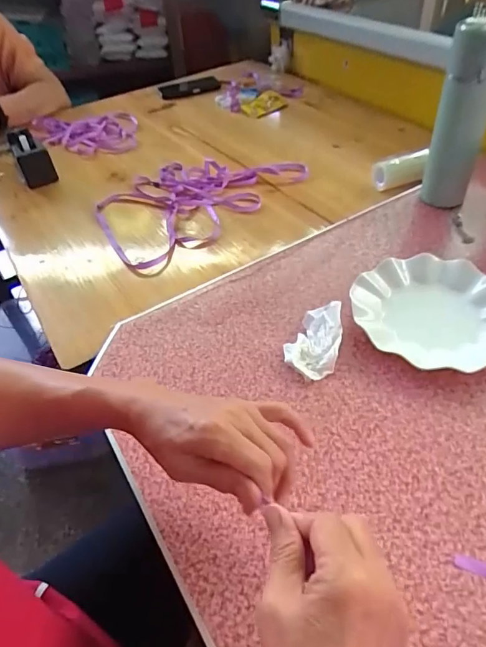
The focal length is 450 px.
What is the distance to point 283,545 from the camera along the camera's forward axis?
279 mm

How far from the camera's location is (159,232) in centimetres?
85.6

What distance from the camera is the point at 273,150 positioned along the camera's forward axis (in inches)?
38.77

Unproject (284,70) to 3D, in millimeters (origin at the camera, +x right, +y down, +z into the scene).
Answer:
(115, -704, 1257)

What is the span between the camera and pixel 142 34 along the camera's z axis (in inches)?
89.56

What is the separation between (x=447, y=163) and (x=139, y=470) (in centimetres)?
57.9

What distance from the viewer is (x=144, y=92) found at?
123.1cm

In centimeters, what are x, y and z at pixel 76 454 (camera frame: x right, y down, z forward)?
(-44.2, 34.8, 119.8)

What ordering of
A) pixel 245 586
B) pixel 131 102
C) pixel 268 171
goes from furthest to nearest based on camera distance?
pixel 131 102
pixel 268 171
pixel 245 586

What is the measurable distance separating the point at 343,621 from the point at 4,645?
0.185 metres

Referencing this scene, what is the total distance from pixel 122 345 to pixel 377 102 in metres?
0.967

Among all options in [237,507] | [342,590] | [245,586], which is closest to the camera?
[342,590]

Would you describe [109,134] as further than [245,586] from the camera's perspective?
Yes

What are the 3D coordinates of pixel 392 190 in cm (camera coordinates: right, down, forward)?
(26.0, -23.2, 78.5)

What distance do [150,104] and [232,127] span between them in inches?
10.69

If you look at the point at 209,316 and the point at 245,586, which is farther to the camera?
the point at 209,316

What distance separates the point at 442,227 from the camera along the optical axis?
653 millimetres

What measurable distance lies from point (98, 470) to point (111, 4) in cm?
226.9

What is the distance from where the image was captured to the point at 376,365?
49.9 centimetres

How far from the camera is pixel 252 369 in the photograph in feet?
1.675

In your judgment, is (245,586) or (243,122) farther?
(243,122)

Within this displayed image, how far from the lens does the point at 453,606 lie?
13.31 inches

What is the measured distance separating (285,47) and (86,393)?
3.790ft
